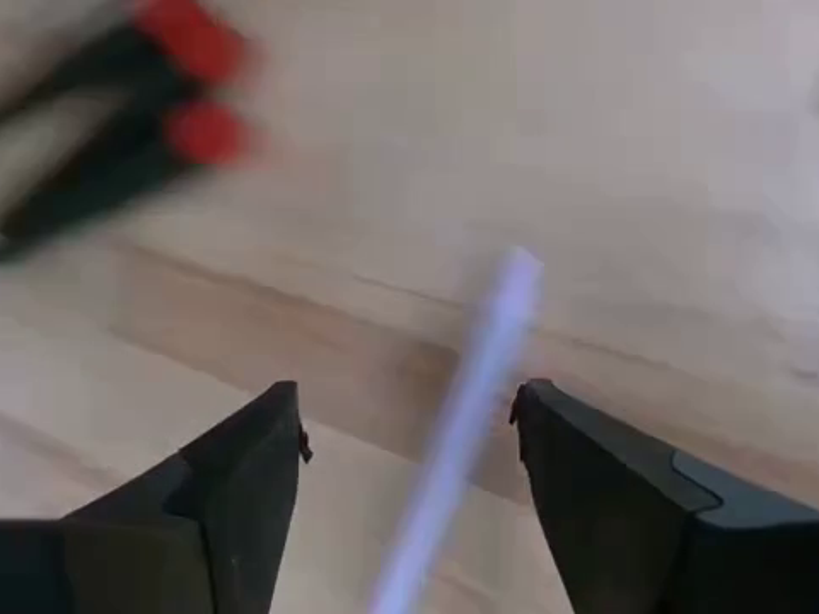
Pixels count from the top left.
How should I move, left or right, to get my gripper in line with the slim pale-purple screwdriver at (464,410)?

right

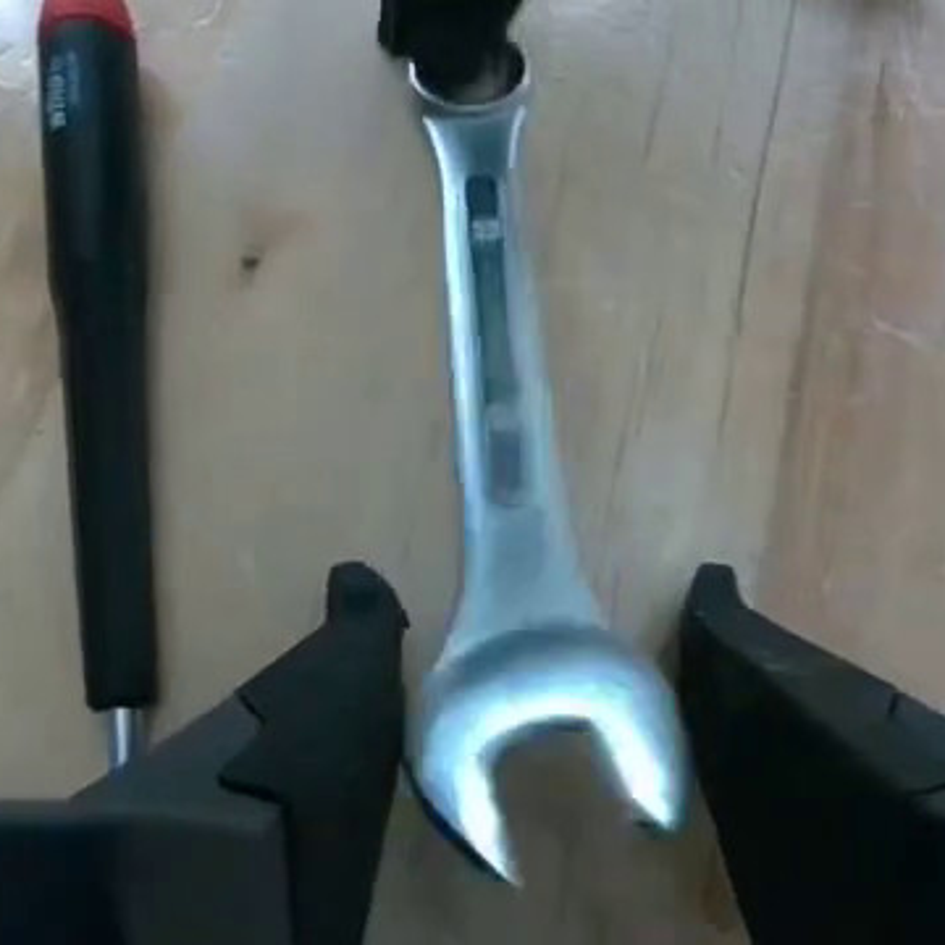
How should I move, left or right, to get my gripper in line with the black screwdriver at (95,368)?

left

